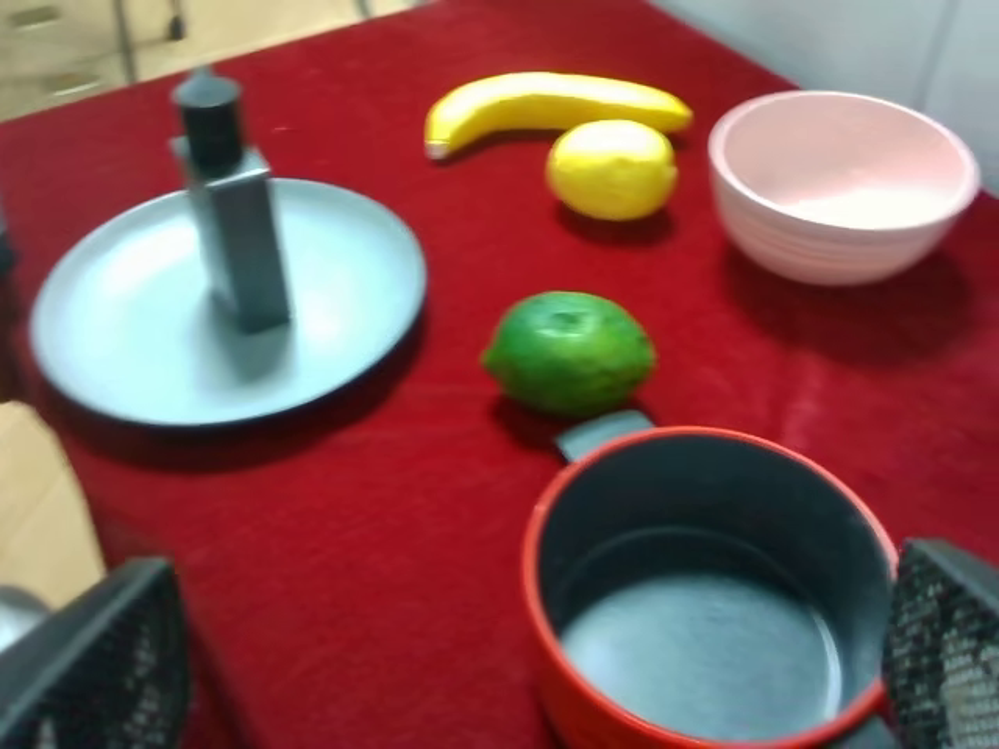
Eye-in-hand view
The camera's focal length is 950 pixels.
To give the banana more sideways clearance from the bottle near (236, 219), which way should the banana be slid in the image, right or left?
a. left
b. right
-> b
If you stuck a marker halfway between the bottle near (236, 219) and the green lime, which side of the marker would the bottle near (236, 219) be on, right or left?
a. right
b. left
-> b
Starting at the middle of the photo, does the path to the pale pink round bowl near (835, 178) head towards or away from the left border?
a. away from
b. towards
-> a
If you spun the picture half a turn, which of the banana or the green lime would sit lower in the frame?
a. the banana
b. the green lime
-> a
